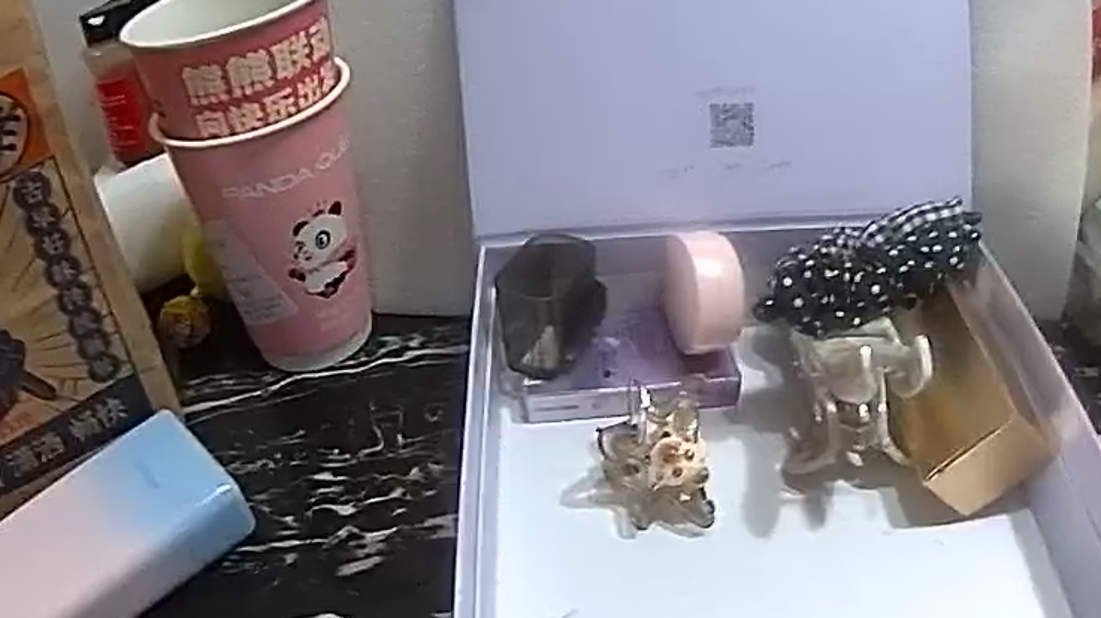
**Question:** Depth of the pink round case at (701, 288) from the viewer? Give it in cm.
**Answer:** 35.4 centimetres

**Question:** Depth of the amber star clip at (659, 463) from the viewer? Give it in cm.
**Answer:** 33.6 centimetres

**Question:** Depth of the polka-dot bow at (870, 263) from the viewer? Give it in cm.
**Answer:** 33.4 centimetres

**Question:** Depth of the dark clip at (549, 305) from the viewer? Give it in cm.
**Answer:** 35.4 centimetres

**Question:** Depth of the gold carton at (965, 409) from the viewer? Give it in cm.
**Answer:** 31.6 centimetres

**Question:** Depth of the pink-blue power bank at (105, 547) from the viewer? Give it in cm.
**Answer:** 31.9 centimetres

